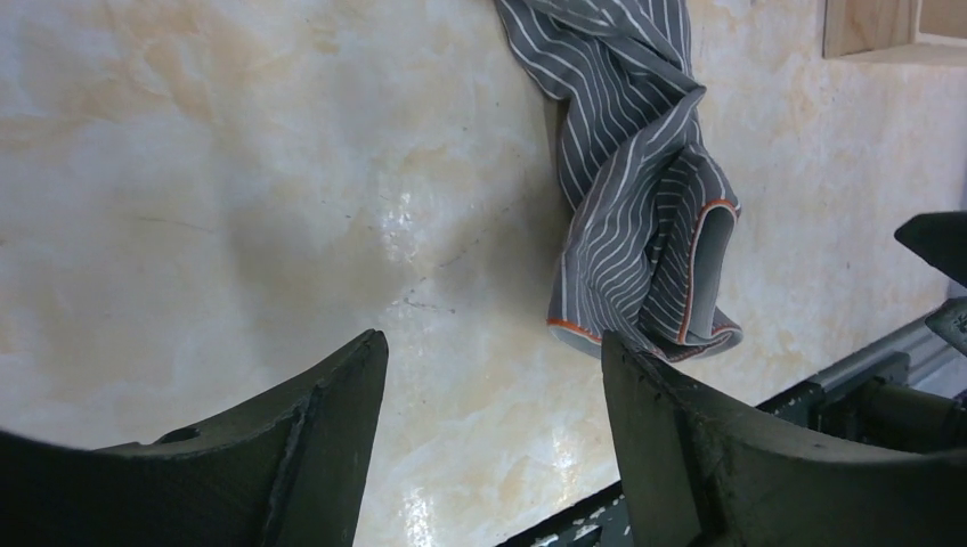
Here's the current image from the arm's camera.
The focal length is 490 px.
What's the forward offset of the cloth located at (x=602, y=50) from the fingertips along the tool axis?
a) 6 cm
b) 12 cm
=> b)
quick check: the cloth left or right of the tool tip
a) right
b) left
=> a)
